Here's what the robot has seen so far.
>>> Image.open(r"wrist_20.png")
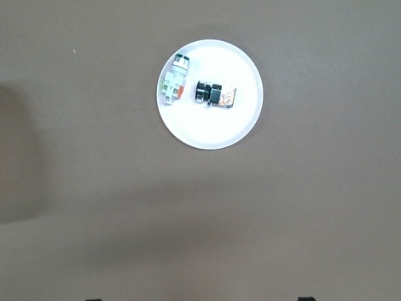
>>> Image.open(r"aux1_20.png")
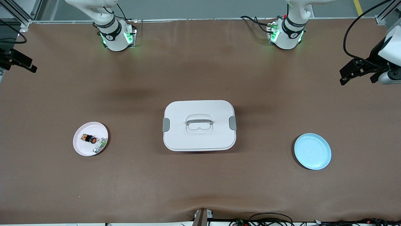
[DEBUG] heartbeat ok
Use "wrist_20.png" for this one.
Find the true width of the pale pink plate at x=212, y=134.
0.186m
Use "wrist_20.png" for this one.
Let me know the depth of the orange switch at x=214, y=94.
0.572m
